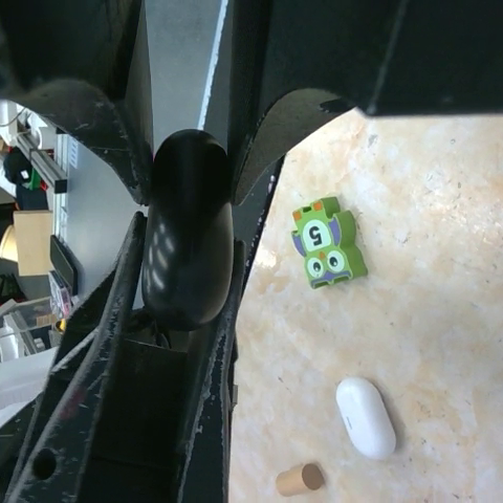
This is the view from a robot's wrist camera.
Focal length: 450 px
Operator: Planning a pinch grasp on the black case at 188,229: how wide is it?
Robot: 0.023 m.
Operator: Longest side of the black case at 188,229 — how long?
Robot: 0.056 m.
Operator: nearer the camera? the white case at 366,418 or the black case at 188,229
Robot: The black case.
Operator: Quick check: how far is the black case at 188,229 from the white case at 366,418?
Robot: 0.321 m.
